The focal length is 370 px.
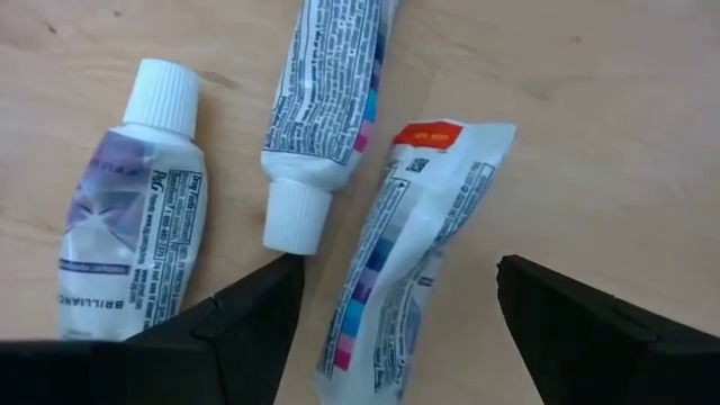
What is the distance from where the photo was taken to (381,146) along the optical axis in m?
0.10

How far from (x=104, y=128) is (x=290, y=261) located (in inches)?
2.23

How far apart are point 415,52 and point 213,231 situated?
7.1 cm

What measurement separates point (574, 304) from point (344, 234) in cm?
5.4

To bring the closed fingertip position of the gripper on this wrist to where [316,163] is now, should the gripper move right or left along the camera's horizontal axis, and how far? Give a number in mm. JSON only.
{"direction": "left", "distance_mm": 21}

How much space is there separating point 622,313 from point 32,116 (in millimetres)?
137

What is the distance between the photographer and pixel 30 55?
89 millimetres

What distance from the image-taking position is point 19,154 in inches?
3.44

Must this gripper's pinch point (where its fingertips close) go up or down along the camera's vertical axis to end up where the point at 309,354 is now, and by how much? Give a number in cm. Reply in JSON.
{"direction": "down", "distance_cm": 2.1}

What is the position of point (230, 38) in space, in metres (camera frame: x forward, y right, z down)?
(0.094, -0.034, -0.043)

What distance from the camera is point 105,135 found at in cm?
8.6

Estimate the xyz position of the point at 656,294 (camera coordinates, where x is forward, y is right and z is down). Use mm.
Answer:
(100, 82, 25)

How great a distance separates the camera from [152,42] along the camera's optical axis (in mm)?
92

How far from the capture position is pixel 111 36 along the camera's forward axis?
0.09m

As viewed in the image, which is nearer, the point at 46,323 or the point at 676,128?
the point at 46,323

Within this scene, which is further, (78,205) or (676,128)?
(676,128)

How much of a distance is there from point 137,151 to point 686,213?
146mm

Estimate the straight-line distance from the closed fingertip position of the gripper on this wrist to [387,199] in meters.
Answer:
0.03

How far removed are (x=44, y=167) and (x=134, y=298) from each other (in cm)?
4.0

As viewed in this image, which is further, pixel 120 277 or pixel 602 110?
pixel 602 110

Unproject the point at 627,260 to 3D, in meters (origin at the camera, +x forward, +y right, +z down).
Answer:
(0.100, 0.073, 0.015)

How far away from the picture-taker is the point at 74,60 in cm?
9.0

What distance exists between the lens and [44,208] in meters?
0.09

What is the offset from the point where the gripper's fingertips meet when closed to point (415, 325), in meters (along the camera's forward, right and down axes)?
(-0.020, 0.003, 0.011)

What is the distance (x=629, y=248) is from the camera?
10.0 cm
